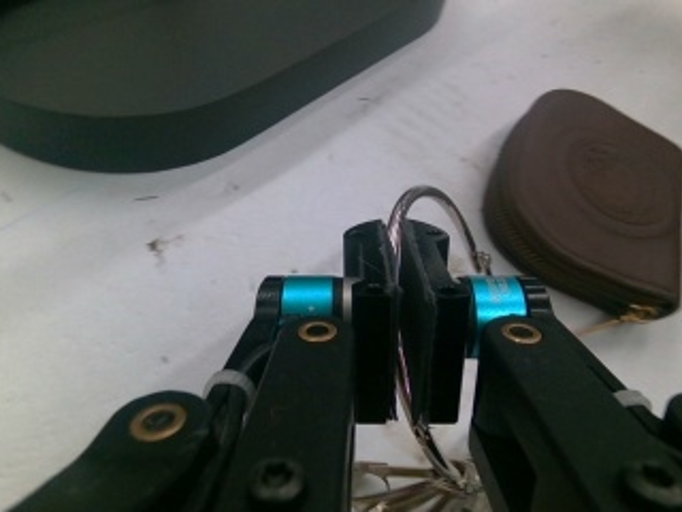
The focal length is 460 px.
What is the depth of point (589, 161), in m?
0.206
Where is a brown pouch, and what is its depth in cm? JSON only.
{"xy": [585, 190], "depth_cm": 19.6}
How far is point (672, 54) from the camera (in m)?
0.338
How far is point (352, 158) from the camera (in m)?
0.216
